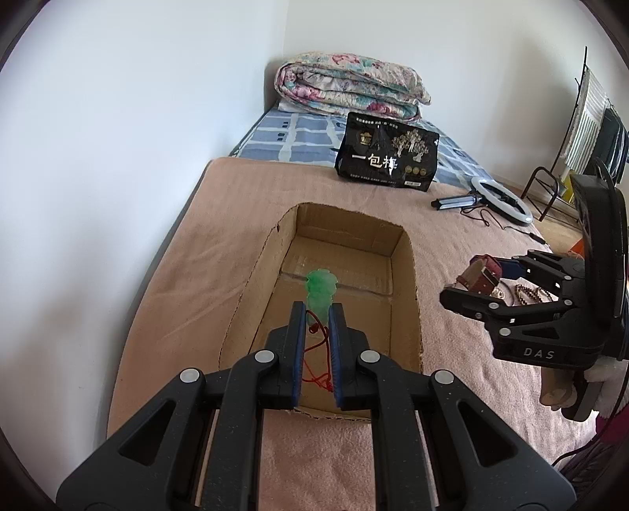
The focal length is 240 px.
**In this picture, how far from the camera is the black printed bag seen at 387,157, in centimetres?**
Approximately 49.9 cm.

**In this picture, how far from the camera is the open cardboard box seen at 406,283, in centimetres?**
Approximately 27.9 cm.

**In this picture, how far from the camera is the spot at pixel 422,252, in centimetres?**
Approximately 39.1 cm.

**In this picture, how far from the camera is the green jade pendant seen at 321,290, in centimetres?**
Approximately 12.8 cm.

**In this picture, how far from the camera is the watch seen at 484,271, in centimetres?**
Approximately 15.3 cm.

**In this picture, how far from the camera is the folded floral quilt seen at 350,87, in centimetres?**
Approximately 92.1 cm.

